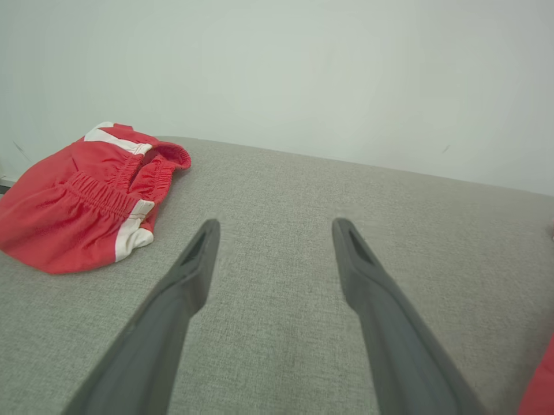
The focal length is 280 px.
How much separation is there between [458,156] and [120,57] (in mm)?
744

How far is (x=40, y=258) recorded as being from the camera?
0.206 m

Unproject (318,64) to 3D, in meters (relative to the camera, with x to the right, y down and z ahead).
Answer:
(0.082, -0.275, 0.546)

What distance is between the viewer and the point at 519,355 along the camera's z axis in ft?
0.601

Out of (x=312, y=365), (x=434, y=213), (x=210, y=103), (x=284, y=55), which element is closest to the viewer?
(x=312, y=365)

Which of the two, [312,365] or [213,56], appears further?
[213,56]

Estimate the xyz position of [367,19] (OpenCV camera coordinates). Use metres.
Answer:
(0.162, -0.332, 0.500)

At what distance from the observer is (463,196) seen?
1.212 ft

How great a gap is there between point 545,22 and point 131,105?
0.810m

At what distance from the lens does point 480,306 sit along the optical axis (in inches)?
8.37

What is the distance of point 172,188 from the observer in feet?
1.056

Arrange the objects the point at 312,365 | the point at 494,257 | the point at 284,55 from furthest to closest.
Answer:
the point at 284,55, the point at 494,257, the point at 312,365

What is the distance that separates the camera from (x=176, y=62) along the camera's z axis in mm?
583

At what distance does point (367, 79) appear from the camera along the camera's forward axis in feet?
1.792

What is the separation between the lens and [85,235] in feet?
0.688

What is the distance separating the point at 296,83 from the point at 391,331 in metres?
0.576

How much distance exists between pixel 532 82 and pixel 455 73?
0.140 meters

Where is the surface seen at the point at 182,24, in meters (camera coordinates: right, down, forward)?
(-0.182, -0.357, 0.547)

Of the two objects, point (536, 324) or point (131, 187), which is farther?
point (131, 187)

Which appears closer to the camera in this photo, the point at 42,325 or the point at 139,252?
the point at 42,325

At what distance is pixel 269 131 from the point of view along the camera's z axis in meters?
0.624

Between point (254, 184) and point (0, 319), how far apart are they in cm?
25.3

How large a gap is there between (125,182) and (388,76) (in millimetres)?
498
